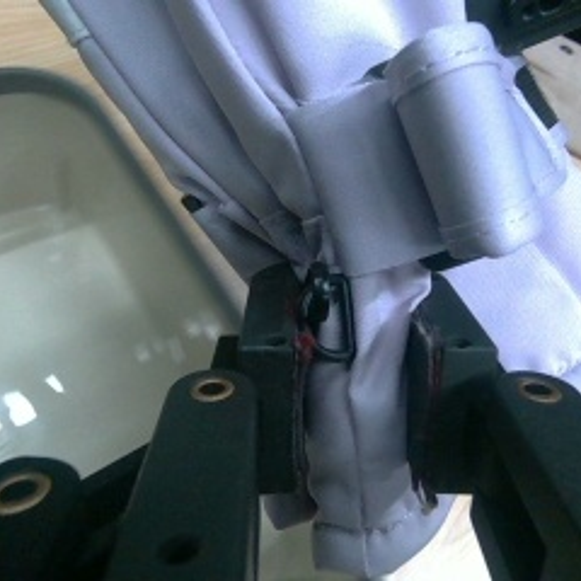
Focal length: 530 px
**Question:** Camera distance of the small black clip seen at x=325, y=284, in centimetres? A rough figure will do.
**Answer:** 9 centimetres.

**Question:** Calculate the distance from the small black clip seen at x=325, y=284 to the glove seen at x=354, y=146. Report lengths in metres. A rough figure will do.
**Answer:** 0.02 metres.

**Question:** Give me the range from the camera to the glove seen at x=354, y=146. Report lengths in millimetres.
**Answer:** 80 millimetres.

